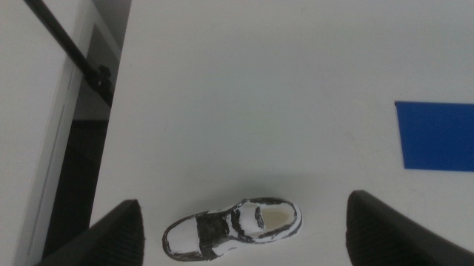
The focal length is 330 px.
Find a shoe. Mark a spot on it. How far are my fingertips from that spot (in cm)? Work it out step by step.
Where the fingertips would meet: at (247, 220), depth: about 11.9 cm
Shoe: at (262, 220), depth: about 35.3 cm
Forward = object depth - fingertip depth = 35.3 - 11.9 = 23.4 cm
Right of the fingertips: about 2.3 cm
Down from the fingertips: about 6.1 cm
Straight-line distance = sqrt(forward^2 + right^2 + down^2) = sqrt(23.4^2 + 2.3^2 + 6.1^2) = 24.3 cm
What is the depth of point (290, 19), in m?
0.558
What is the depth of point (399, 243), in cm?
8.4
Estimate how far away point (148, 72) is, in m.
0.527
